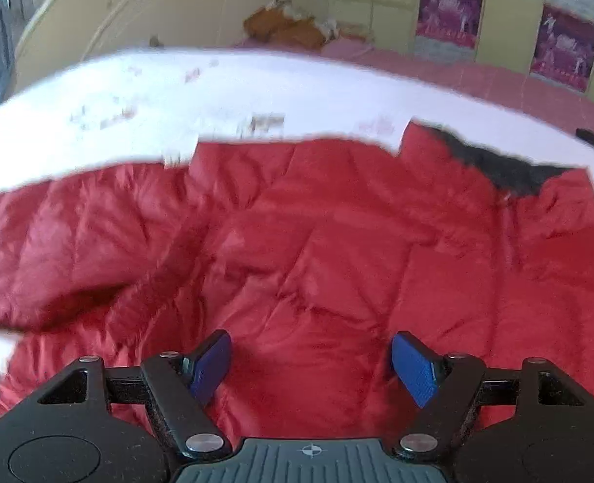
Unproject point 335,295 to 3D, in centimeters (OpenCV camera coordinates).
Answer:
(1.8, 2.5, 16.7)

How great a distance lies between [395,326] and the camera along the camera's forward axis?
158 mm

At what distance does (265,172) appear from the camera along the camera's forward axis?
25.0cm

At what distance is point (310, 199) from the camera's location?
22.5 centimetres

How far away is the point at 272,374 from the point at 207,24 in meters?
1.497

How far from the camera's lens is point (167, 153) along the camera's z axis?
1.028 ft

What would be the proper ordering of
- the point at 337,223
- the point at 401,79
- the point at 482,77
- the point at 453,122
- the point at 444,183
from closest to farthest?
the point at 337,223, the point at 444,183, the point at 453,122, the point at 401,79, the point at 482,77

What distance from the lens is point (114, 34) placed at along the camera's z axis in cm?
93.8

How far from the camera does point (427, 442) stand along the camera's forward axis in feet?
0.183

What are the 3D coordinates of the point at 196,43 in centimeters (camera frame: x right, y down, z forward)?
(-40.6, -78.8, 126.2)

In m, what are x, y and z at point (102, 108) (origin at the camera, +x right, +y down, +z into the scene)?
(-0.259, -0.176, 0.409)

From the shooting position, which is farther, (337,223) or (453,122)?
(453,122)

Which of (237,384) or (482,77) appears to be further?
(482,77)

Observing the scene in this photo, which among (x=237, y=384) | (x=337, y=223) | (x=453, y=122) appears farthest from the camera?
(x=453, y=122)

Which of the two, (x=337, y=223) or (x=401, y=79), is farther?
(x=401, y=79)

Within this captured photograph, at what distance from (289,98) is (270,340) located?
12.37 inches

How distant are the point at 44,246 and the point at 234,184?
0.458ft

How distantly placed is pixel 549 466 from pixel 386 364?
4.26 inches

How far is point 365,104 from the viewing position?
384mm

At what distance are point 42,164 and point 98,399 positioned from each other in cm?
35.9

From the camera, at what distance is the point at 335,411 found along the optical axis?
0.134 metres

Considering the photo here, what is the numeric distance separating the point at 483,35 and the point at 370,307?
7.324 ft

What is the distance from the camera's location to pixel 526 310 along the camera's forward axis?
0.164m
